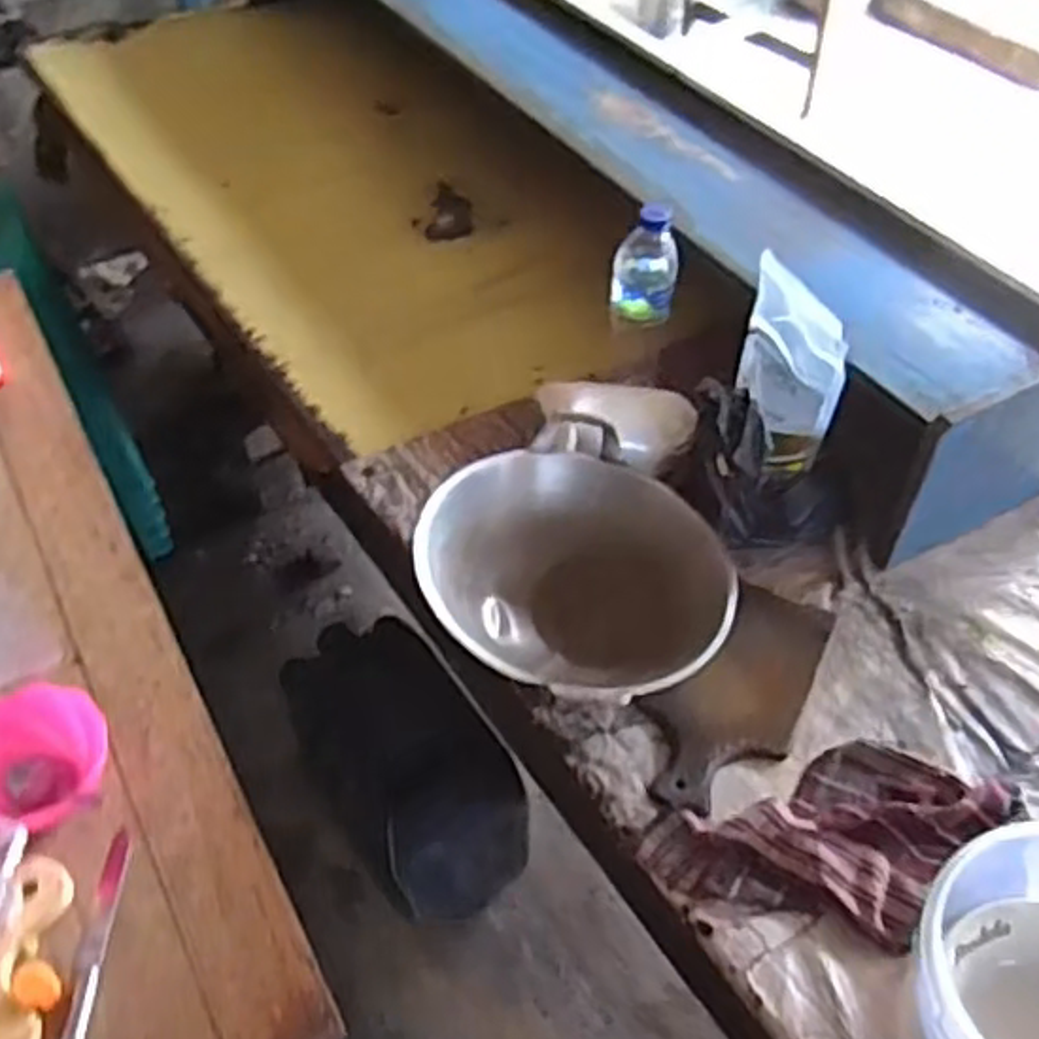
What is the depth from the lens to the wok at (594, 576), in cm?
96.7
